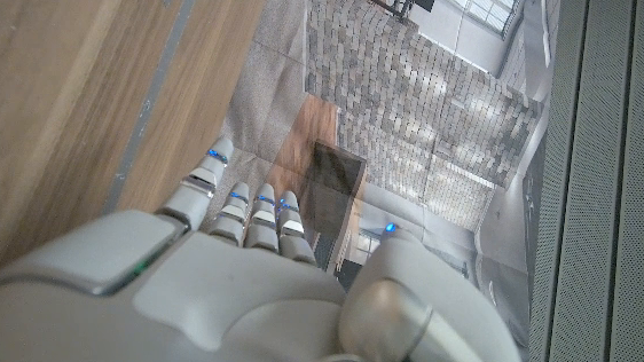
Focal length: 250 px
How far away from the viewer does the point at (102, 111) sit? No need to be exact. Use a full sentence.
The point at (102, 111) sits 174 millimeters from the camera.

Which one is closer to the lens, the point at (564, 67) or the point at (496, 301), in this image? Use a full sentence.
When the point at (564, 67) and the point at (496, 301) are compared by distance to the camera, the closer is the point at (496, 301).

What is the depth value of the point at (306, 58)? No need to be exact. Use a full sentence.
The distance between the lens and the point at (306, 58) is 578 millimeters.

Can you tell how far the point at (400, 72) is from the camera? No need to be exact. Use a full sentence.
Measured from the camera, the point at (400, 72) is 647 millimeters away.

